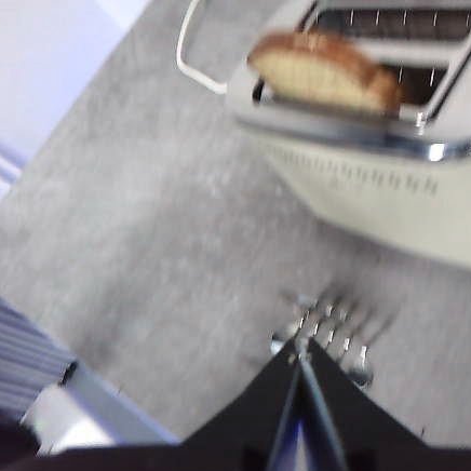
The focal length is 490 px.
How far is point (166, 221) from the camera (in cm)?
65.7
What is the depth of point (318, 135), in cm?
33.6
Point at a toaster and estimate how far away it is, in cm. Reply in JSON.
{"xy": [463, 178], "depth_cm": 29.5}
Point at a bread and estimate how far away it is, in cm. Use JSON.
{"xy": [310, 67], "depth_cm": 31.6}
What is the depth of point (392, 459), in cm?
5.7
